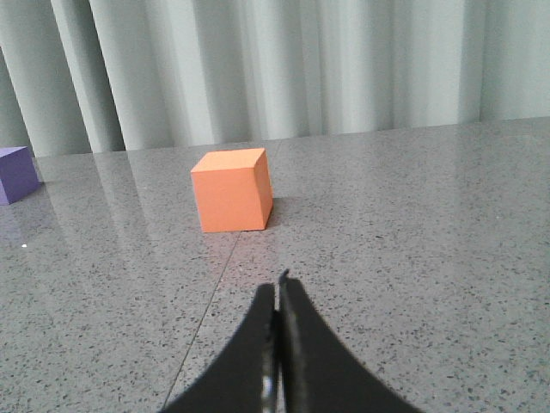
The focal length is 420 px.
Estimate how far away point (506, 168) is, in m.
0.468
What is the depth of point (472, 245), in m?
0.327
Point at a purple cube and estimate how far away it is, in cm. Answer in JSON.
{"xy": [15, 175], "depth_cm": 54.7}
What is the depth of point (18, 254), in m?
0.405
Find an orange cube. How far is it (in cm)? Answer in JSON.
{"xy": [230, 190], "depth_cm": 38.3}
